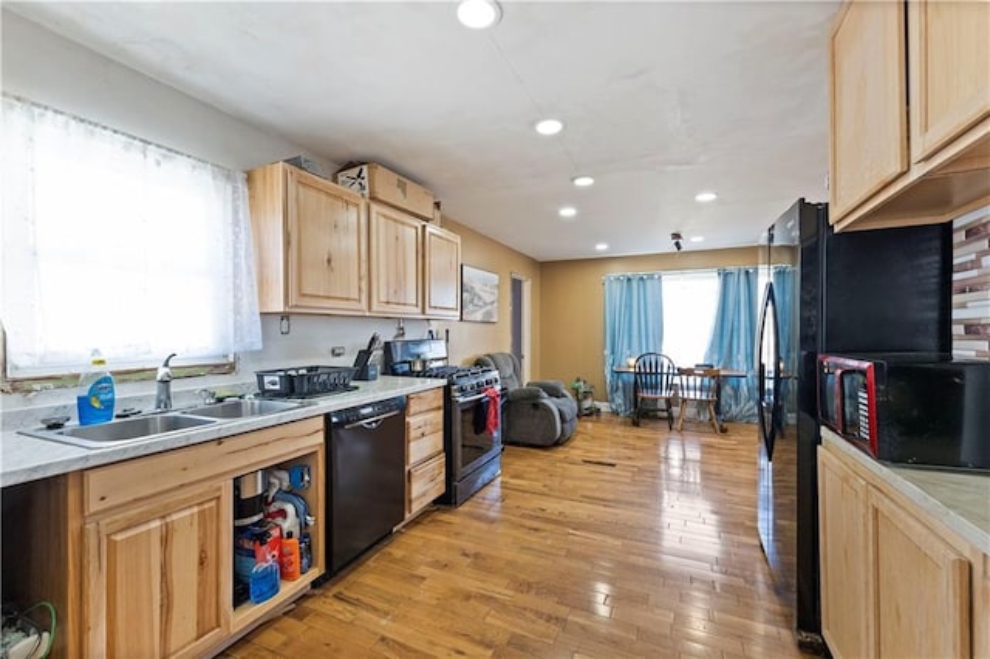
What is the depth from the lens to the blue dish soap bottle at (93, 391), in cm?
155.8
